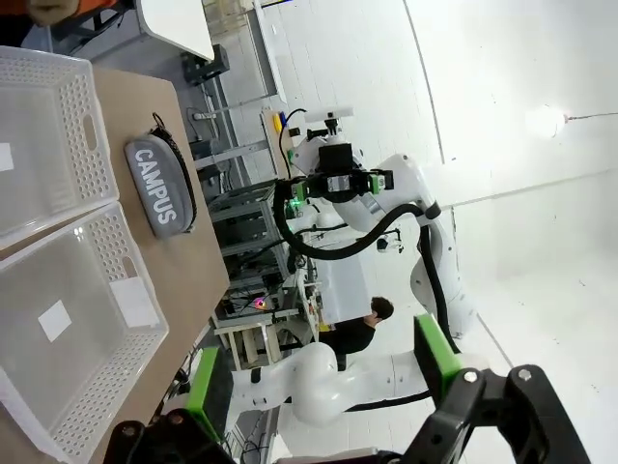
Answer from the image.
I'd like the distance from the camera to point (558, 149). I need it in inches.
~142.8 inches
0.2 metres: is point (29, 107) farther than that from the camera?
Yes
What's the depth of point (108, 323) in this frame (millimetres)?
~486 millimetres
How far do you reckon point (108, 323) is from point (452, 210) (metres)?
~4.165 metres
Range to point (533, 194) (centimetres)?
~387.4 centimetres
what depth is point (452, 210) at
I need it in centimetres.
~402.5 centimetres
